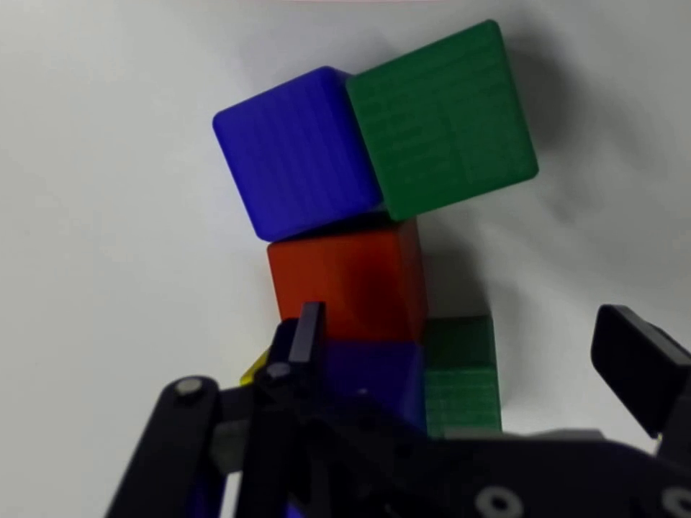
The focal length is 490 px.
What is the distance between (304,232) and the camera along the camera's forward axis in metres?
0.184

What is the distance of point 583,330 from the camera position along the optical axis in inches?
8.33

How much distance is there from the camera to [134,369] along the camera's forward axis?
0.281 m

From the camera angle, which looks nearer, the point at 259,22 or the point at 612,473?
the point at 612,473

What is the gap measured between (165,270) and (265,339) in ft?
0.206

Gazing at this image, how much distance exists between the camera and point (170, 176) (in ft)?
0.794

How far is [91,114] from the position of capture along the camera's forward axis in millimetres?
244

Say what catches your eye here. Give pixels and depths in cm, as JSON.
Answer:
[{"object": "red cube", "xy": [340, 280], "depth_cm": 17.8}, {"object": "green cube", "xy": [461, 396], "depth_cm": 17.9}]

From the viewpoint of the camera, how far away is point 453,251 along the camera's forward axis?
0.217 metres

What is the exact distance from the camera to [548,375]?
0.725 ft

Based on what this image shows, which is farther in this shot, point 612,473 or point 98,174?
point 98,174

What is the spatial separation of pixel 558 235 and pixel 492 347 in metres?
0.056

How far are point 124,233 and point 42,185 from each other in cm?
5.1

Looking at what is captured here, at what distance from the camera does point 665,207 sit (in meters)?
0.190

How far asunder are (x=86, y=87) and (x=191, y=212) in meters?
0.077

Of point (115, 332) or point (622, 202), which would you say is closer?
point (622, 202)

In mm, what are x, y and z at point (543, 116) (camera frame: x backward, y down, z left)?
(-193, -56, -79)

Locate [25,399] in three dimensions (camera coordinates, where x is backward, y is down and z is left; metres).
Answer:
(-0.309, 0.086, 0.196)
